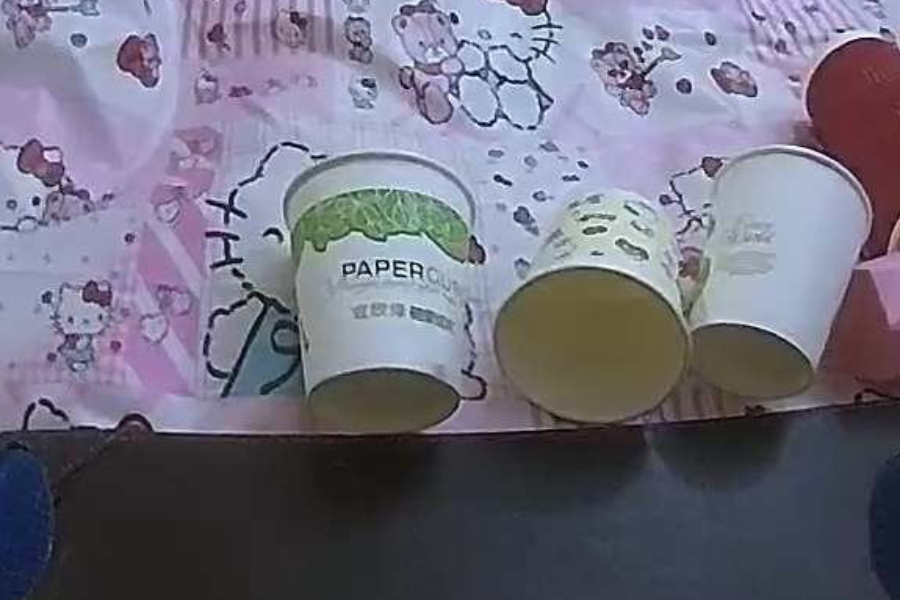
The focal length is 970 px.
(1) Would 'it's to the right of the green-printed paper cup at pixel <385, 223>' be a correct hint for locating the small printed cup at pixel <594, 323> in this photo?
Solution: yes
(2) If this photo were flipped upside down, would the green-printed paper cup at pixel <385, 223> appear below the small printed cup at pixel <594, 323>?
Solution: yes
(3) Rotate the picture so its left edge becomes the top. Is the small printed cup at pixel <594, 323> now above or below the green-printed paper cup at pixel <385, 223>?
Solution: below
